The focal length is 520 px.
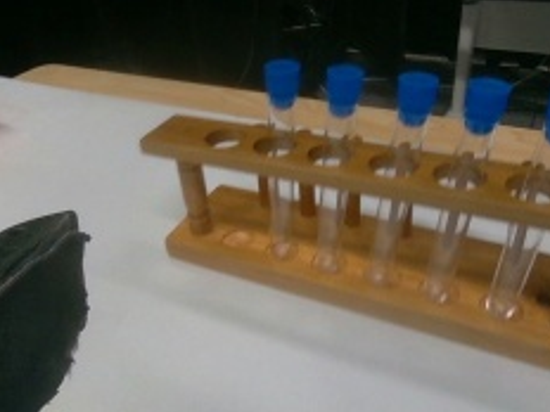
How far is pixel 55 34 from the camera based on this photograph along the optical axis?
154.0cm

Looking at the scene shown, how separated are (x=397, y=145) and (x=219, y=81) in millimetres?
1535

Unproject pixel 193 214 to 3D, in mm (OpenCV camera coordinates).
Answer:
(-49, 5, 312)

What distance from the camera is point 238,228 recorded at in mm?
323

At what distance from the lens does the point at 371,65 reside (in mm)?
2144

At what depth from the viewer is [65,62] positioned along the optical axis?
1.582 m

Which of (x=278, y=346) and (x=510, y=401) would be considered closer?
(x=510, y=401)

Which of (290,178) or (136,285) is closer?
(290,178)

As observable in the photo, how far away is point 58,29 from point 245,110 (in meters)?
1.253

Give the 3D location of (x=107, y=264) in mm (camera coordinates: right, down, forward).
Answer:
(-107, 37, 329)

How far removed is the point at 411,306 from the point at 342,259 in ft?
0.153

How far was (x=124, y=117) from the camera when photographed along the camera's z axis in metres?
0.511

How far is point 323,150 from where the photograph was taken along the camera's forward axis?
0.832 ft

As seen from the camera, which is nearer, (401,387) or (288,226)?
(401,387)

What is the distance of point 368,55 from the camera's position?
6.500 ft

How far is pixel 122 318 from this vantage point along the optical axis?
289 mm

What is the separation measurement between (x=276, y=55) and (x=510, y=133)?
1324 mm

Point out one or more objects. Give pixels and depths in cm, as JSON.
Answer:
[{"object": "wooden rack", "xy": [408, 278], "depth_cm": 27.5}]
